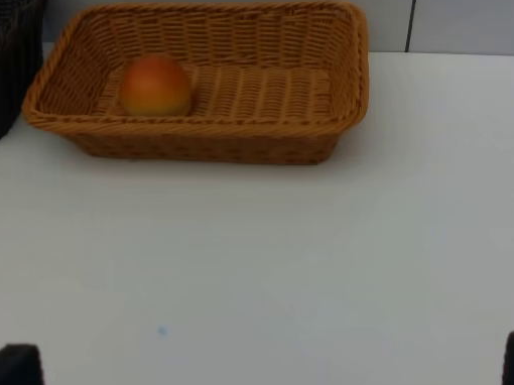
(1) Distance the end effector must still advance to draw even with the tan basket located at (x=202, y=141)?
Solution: Approximately 421 millimeters.
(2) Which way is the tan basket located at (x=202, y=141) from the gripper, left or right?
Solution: Left, I think.
